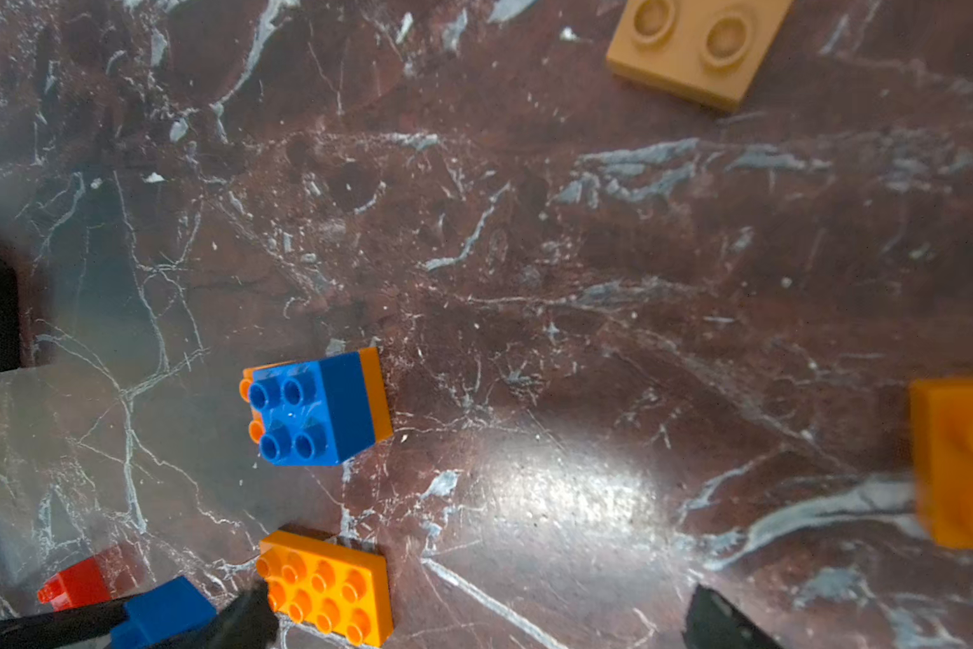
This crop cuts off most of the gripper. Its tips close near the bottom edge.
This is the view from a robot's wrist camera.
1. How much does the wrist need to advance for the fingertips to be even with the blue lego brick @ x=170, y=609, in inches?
1.4 in
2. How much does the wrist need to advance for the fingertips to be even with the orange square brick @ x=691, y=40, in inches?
2.0 in
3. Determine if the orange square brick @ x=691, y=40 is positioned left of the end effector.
No
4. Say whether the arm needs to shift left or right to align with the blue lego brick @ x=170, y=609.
Left
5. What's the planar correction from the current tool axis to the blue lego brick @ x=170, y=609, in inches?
Left by 4.3 in, down by 2.1 in
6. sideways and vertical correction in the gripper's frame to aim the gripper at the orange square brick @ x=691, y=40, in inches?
Right by 1.8 in, up by 4.1 in
